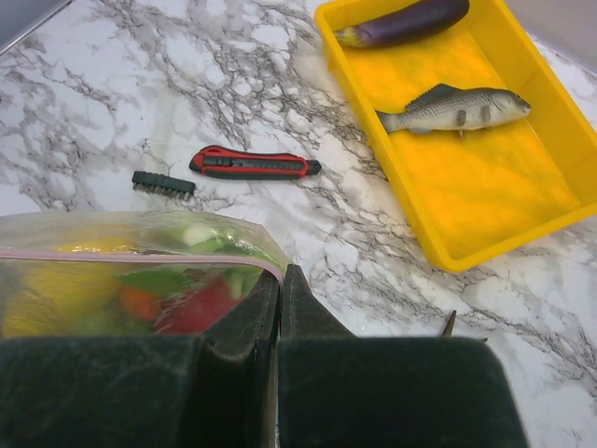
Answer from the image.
Camera distance of the spot at pixel (227, 342)? Tell me briefly.
Answer:
Maybe 7.6 centimeters.
Where along the depth axis is the spot at pixel (145, 183), counting from the camera? Tell me briefly.
Answer:
Estimated at 44.6 centimeters.
What distance separates the spot at pixel (506, 269) from the camera? Tell me briefly.
Answer:
Estimated at 43.9 centimeters.
Which is closer to where the photo was taken from, the spot at pixel (553, 64) or the spot at pixel (488, 300)? Tell me briefly.
Answer:
The nearer one is the spot at pixel (488, 300).
Give an estimate of the distance between the spot at pixel (145, 183) and the spot at pixel (506, 269). Tell me briefly.
Answer:
Looks like 45.0 centimeters.
What depth would a depth sensor at the camera report for the spot at pixel (172, 186)? Tell me briefly.
Answer:
Looks like 44.6 centimeters.
